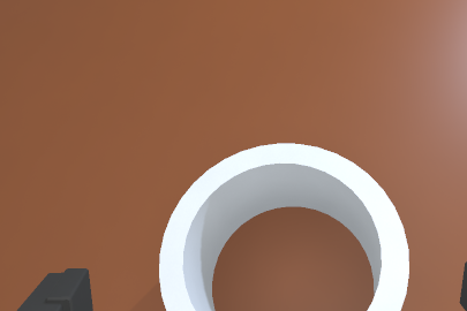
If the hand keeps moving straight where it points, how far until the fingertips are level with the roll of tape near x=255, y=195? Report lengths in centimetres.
about 9.0 cm
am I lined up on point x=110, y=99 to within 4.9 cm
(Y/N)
N
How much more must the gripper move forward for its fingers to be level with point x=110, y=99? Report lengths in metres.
about 0.178 m
